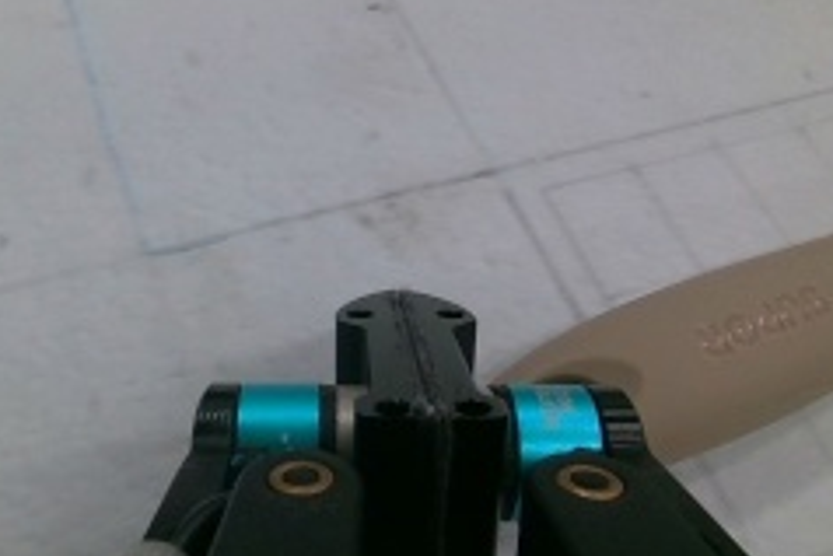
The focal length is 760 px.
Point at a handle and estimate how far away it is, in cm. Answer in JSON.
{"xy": [792, 323], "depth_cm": 10.0}
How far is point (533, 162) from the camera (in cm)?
14.1
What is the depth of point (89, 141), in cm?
13.5
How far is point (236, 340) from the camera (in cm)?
11.7
